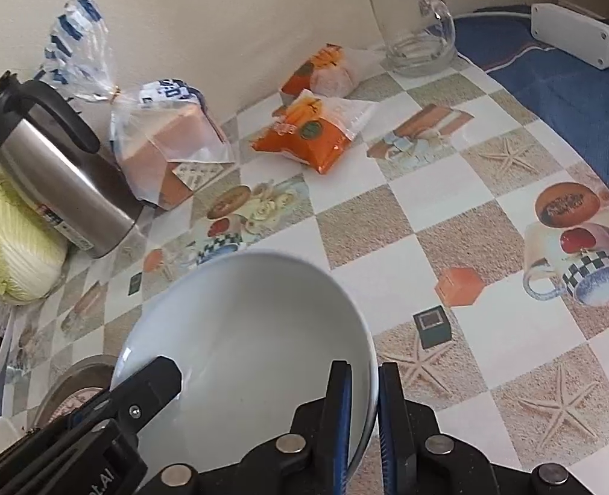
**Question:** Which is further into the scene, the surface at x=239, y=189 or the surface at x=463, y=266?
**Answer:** surface at x=239, y=189

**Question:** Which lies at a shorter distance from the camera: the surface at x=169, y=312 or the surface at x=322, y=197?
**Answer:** surface at x=169, y=312

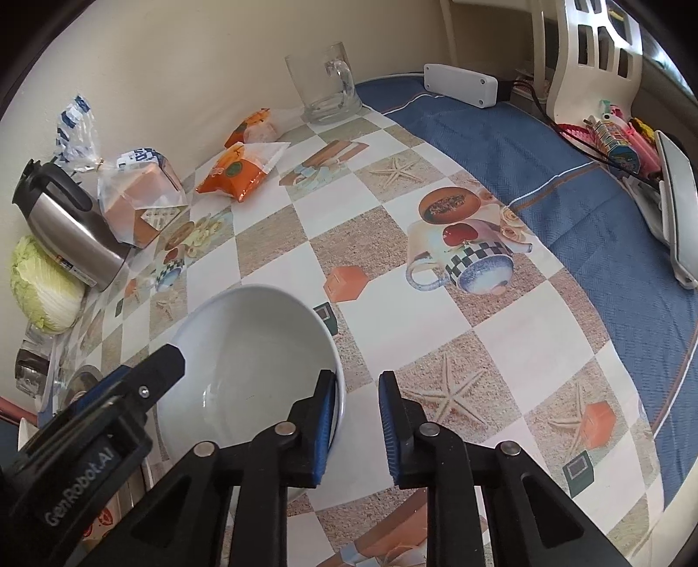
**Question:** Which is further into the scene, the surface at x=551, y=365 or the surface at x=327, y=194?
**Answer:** surface at x=327, y=194

